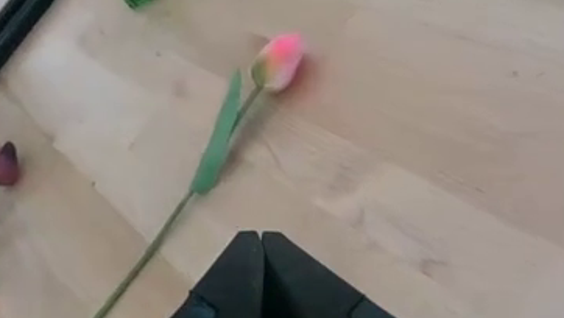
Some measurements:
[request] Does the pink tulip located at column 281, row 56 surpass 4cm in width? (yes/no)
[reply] no
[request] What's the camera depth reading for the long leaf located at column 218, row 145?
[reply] 38.5cm
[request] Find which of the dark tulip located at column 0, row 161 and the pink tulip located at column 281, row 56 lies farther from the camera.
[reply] the dark tulip
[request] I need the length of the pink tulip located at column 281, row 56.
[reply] 4.4cm
